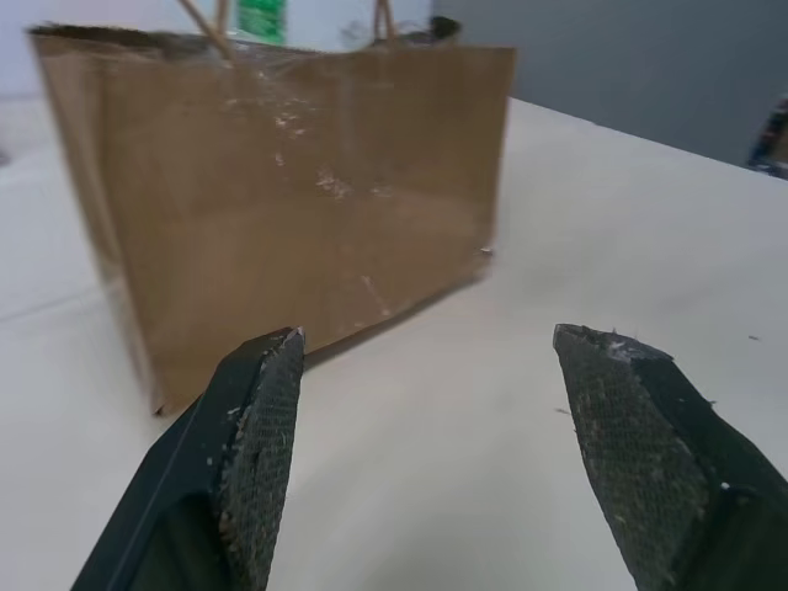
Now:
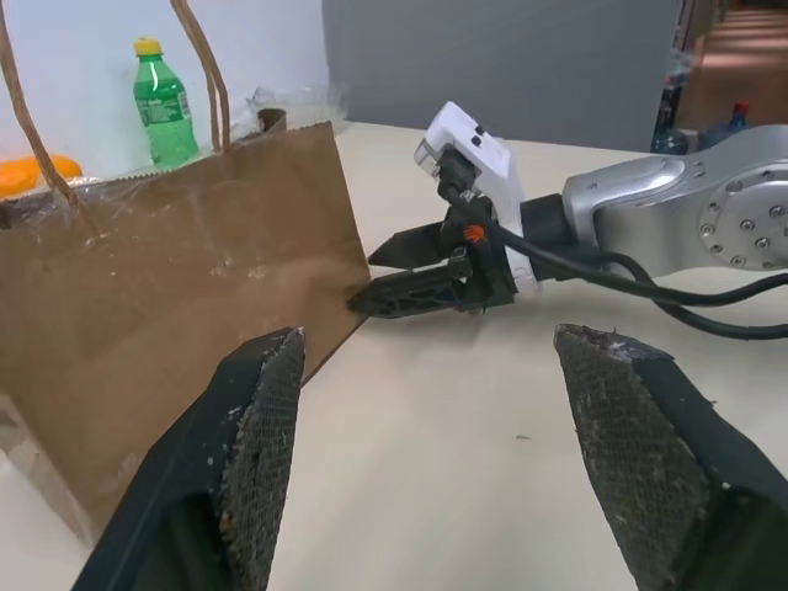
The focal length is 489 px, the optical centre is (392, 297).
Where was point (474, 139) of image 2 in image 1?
moved
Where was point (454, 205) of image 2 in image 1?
moved
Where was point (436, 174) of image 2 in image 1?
moved
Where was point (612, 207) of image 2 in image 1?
moved
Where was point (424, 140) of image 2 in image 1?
moved
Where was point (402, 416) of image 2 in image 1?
[470, 366]
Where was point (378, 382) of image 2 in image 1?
[449, 329]
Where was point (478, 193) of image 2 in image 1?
moved
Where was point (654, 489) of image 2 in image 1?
on the gripper
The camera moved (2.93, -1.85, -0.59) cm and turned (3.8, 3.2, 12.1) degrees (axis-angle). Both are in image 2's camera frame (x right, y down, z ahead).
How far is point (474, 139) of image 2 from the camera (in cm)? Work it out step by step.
Match in image 1: it moved, so can't triangulate
Depth ~ 26.6 cm
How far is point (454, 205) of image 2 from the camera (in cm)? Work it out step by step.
Match in image 1: it moved, so can't triangulate
Depth ~ 26.4 cm
